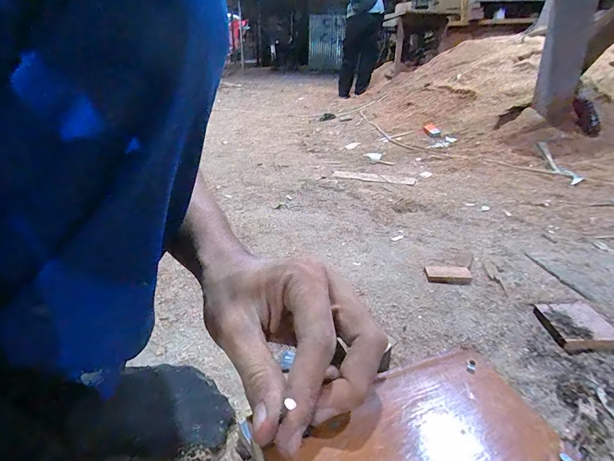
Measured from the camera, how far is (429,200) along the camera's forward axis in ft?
3.74

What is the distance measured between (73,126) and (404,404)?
228mm

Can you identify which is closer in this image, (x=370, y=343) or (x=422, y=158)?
(x=370, y=343)

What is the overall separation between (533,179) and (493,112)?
778 mm

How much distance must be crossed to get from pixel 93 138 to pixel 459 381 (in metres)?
0.25

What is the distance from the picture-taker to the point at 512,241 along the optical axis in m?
0.81

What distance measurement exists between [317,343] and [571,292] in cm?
63.0

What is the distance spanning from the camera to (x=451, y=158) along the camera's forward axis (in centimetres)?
151.8

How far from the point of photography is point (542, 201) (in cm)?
111.8

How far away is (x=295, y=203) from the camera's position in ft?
3.58

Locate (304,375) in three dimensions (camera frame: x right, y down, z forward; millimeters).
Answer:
(-1, 67, 160)

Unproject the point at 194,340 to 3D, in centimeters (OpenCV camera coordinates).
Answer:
(-15.8, 15.3, 48.3)

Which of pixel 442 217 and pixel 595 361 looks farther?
pixel 442 217

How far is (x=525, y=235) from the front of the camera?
0.86 meters

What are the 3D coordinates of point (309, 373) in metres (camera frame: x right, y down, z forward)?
(0.001, 0.066, 0.160)

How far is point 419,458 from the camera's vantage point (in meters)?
0.17

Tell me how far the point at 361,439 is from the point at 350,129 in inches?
90.70

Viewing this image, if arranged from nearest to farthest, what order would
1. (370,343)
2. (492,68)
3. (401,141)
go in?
(370,343) → (401,141) → (492,68)

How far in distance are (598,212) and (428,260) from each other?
690 mm

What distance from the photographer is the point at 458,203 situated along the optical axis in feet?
3.64

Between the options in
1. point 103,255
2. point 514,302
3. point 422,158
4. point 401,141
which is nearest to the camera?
point 103,255

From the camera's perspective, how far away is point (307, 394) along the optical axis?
156 mm

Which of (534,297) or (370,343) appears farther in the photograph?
(534,297)
